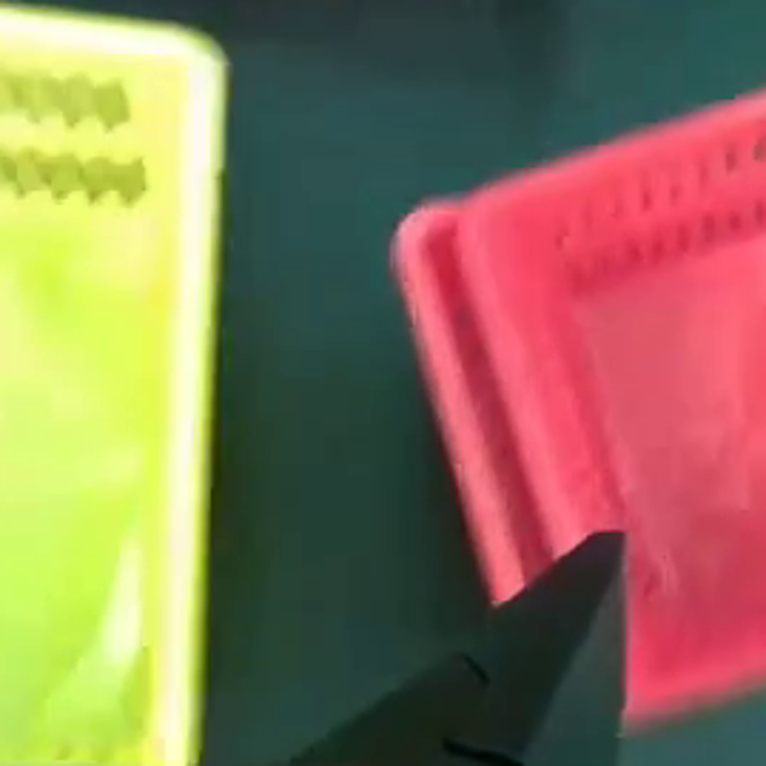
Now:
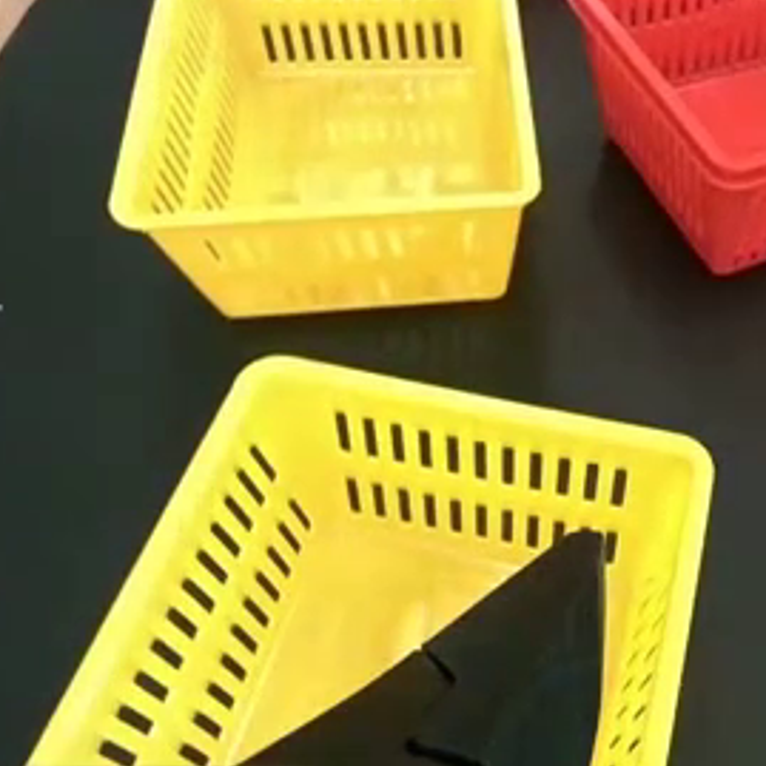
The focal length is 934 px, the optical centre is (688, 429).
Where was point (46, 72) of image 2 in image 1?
out of view
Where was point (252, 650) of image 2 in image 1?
out of view
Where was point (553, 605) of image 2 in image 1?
on the gripper
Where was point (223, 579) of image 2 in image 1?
out of view
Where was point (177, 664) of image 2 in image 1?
out of view
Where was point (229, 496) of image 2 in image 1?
out of view
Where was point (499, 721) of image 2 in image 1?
on the gripper
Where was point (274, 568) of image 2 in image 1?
out of view
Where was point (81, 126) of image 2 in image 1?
out of view
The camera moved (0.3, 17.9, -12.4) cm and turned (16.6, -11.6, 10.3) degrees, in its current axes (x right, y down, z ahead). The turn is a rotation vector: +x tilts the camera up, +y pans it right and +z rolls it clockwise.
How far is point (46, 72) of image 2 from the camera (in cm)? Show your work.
In image 1: out of view, so can't triangulate
Estimated depth ≈ 34.8 cm
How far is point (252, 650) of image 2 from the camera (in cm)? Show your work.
In image 1: out of view, so can't triangulate
Estimated depth ≈ 22.7 cm
